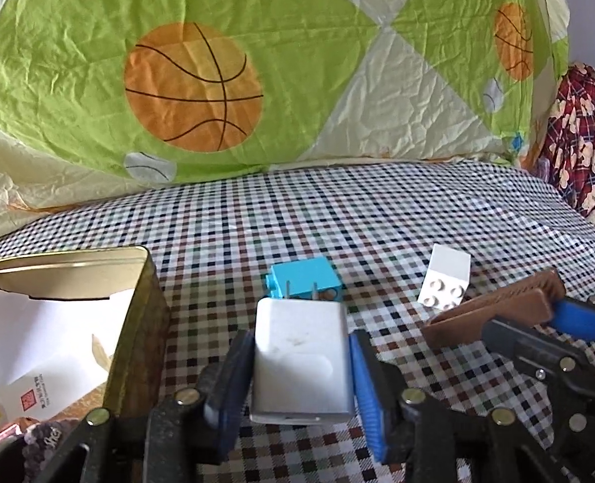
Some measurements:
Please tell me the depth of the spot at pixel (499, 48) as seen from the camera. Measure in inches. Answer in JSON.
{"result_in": 14.5}
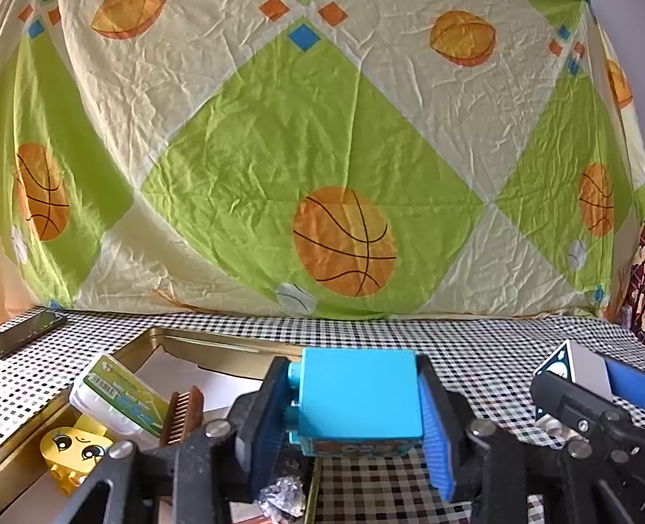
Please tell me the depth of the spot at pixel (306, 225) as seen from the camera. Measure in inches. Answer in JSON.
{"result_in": 18.4}
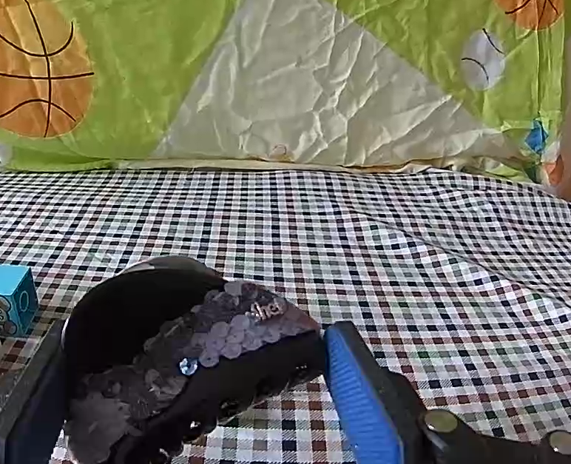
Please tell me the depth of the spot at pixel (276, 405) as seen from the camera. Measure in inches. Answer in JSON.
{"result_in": 8.3}
